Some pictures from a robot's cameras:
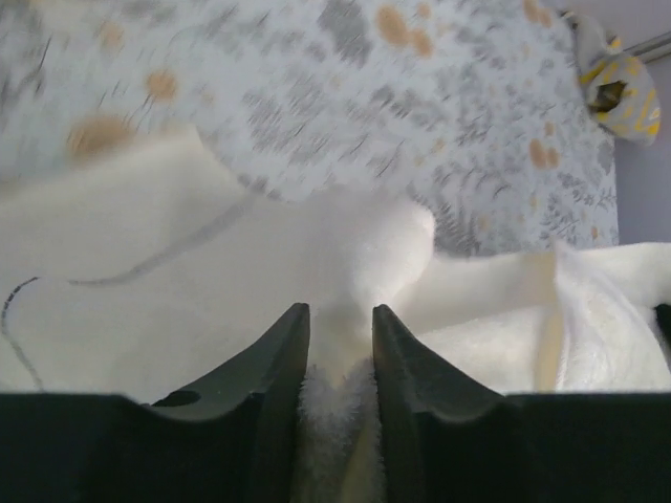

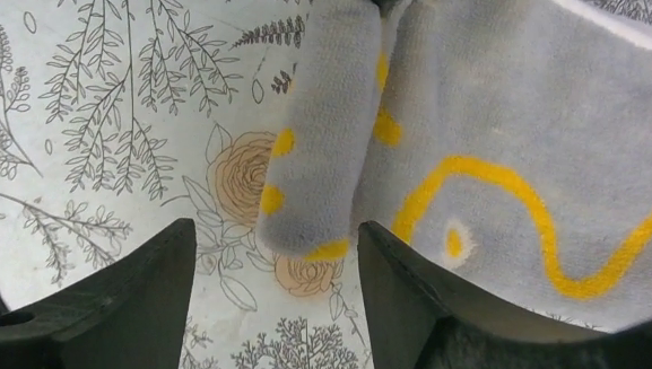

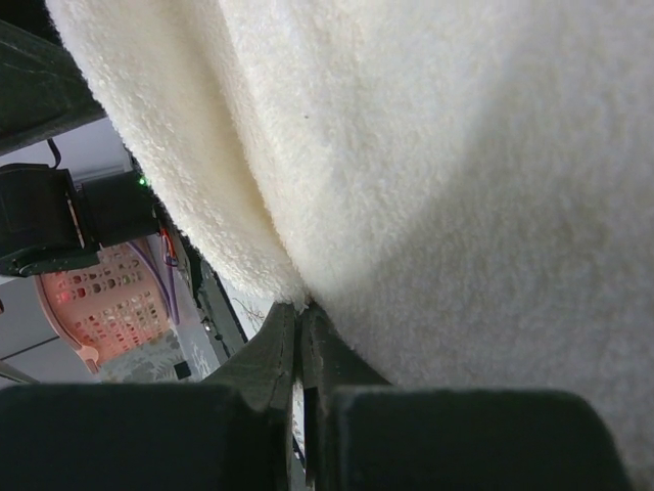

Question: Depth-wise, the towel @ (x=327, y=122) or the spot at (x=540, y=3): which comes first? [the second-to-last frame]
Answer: towel @ (x=327, y=122)

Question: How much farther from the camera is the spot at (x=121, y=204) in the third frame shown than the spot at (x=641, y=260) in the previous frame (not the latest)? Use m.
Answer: 0.160

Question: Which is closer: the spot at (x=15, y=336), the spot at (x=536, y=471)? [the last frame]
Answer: spot at (x=536, y=471)

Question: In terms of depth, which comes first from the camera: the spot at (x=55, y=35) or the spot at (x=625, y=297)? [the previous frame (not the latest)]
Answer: spot at (x=55, y=35)

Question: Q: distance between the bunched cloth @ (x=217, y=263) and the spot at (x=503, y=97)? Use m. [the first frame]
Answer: 0.416

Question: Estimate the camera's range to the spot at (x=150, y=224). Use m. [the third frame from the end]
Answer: 0.271

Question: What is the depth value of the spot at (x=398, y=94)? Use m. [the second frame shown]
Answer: 0.196

